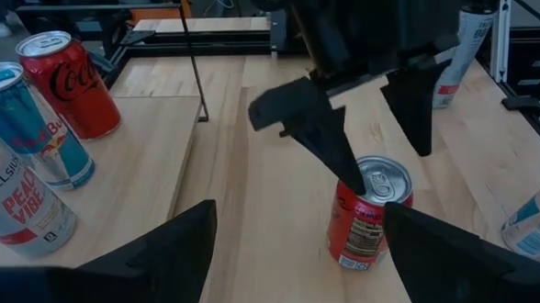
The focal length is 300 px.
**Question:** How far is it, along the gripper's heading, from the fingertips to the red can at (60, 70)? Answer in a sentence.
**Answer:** In the pointing direction, the distance still to close between the jaws and the red can at (60, 70) is 9.5 inches.

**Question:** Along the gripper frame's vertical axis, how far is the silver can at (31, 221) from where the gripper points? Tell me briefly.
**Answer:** You'd move 3.1 inches down.

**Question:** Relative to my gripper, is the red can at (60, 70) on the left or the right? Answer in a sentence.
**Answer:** For alignment with the red can at (60, 70), the direction of travel is left.

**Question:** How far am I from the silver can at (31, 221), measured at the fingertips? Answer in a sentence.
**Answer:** The gap between the jaw tips and the silver can at (31, 221) is about 10.9 inches.

